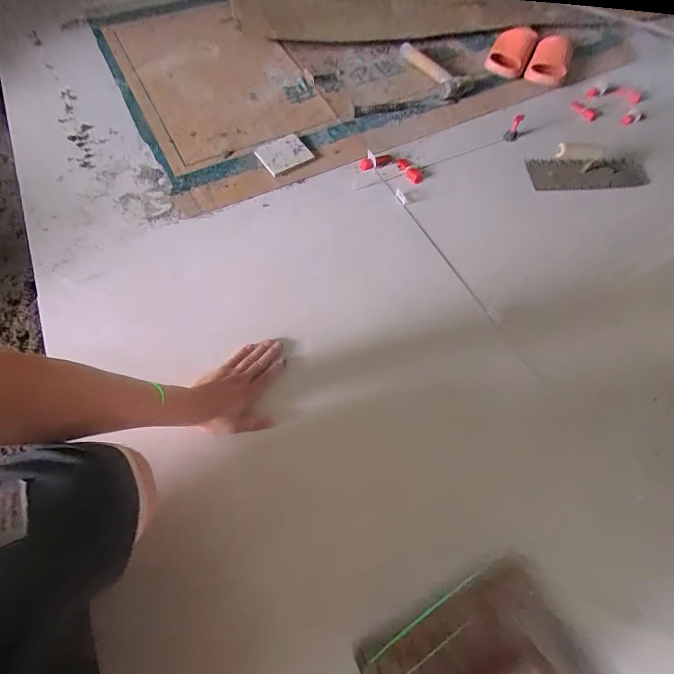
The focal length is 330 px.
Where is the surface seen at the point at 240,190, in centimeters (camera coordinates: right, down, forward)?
(-21.6, -32.8, 74.3)

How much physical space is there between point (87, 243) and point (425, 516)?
0.80m

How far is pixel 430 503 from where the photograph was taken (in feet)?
1.81

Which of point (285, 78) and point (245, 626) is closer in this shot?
point (245, 626)

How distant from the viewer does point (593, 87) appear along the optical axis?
1021 millimetres

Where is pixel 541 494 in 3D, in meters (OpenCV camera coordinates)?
(0.324, 0.250, 0.527)

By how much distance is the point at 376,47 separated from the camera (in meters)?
1.08

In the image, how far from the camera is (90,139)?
76.6 centimetres

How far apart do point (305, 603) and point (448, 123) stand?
112.9 centimetres

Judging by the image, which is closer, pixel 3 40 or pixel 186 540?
pixel 186 540

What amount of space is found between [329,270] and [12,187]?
2.495ft

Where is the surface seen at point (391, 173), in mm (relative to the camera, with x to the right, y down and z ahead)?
(131, -395, 803)

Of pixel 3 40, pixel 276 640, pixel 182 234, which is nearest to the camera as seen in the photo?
pixel 276 640

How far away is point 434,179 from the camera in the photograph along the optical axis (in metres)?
0.79

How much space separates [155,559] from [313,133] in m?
0.94

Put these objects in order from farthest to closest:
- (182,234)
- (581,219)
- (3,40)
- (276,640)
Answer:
1. (3,40)
2. (581,219)
3. (182,234)
4. (276,640)

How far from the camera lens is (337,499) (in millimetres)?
557

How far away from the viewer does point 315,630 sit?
0.49 m

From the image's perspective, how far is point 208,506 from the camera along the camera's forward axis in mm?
528

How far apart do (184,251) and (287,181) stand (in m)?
0.28

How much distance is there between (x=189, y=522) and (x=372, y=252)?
24.68 inches

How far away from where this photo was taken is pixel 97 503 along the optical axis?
363 mm

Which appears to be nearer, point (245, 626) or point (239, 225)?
point (245, 626)
